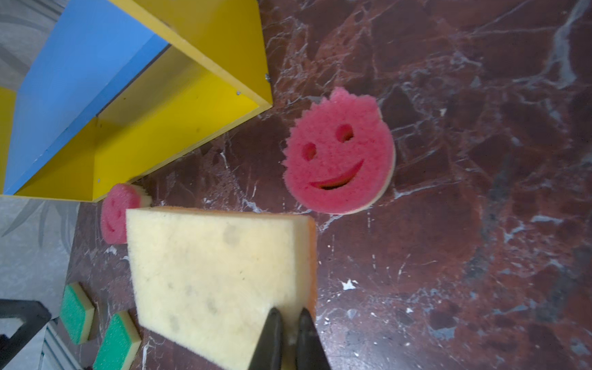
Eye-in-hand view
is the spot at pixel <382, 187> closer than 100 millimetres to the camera no
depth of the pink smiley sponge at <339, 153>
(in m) 0.201 metres
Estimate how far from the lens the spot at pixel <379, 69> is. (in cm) 23.3 centimetres
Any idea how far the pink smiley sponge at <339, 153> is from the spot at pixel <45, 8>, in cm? 80.0 centimetres
